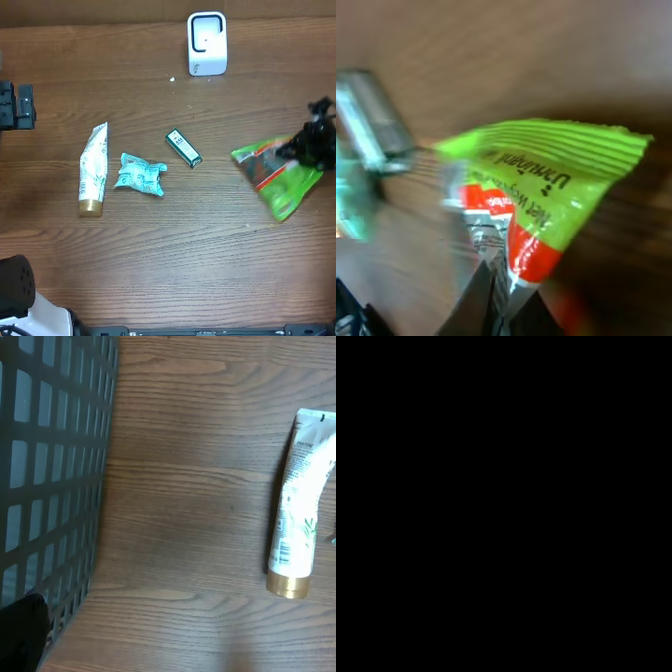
<question>Distance to the surface at x=181, y=516 exceeds distance to the grey basket at pixel x=14, y=476 by how much (centimetres)?</question>
<answer>20.2 cm.</answer>
<question>Distance to the surface at x=266, y=435 exceeds distance to the surface at x=36, y=551 by how much (centimetres)?</question>
<answer>13.1 cm.</answer>
<question>Distance to the surface at x=257, y=652 exceeds distance to the surface at x=90, y=473 by how much (centimetres)?</question>
<answer>7.0 cm.</answer>
<question>Distance to the surface at x=71, y=649 exceeds distance to the surface at x=286, y=573 by how much (centimetres)?</question>
<answer>11.3 cm.</answer>
<question>Estimate the distance that separates the grey basket at pixel x=14, y=476 and the surface at x=90, y=473. Give it in centimetres.</question>
<answer>14.1 cm.</answer>
<question>Please determine how far apart the surface at x=257, y=652 and the surface at x=36, y=551 are. Give it in centimetres.</question>
<answer>31.4 cm.</answer>
<question>how far is the surface at x=181, y=516 from the surface at x=286, y=573 in real life
Give it in centimetres.</question>
<answer>14.0 cm.</answer>
